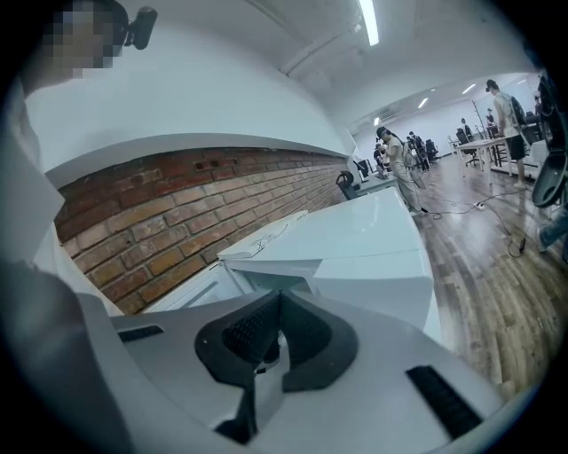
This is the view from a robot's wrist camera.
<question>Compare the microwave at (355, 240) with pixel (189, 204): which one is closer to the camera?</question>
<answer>microwave at (355, 240)</answer>
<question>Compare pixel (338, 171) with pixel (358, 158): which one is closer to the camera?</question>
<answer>pixel (338, 171)</answer>
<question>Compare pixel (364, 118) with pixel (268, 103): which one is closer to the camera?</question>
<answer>pixel (268, 103)</answer>
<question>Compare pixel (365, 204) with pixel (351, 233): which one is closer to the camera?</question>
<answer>pixel (351, 233)</answer>
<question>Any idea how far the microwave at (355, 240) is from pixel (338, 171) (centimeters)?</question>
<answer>229.2</answer>
